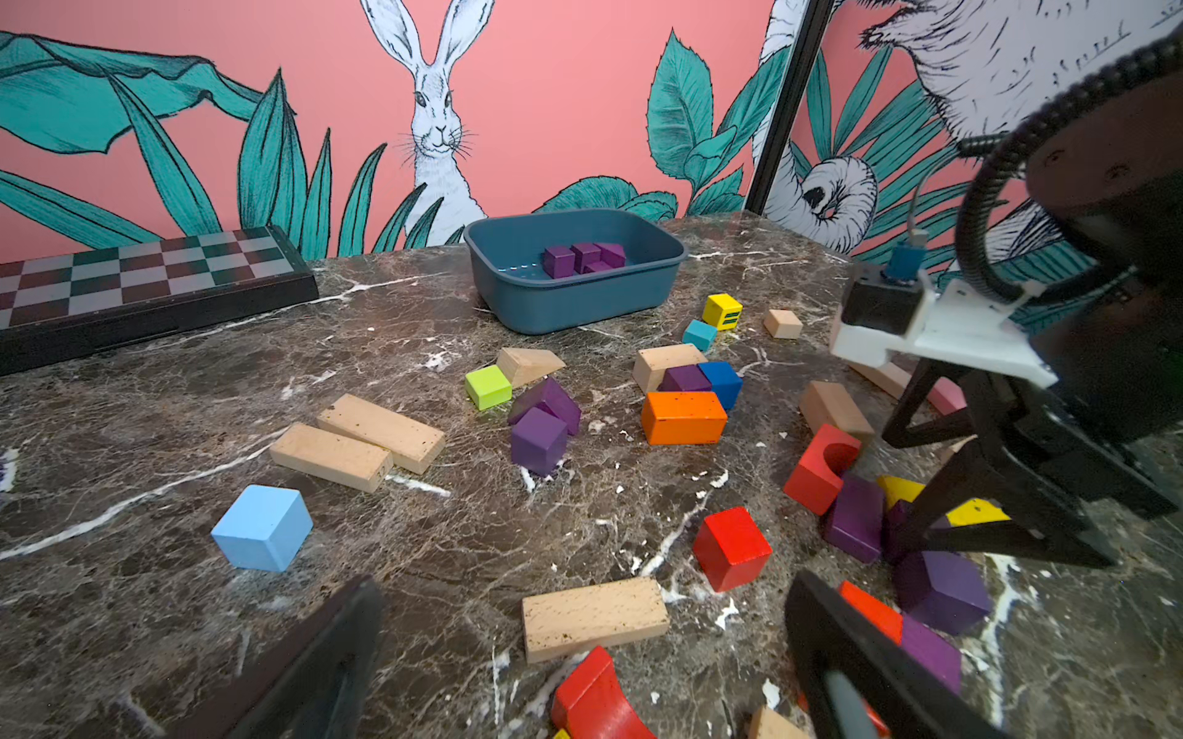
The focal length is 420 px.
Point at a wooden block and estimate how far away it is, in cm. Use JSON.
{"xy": [610, 614], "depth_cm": 21.5}
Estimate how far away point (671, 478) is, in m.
0.305
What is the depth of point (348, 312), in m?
0.424
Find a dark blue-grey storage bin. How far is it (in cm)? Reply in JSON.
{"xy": [536, 303], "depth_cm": 40.5}
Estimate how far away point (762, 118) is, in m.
0.789
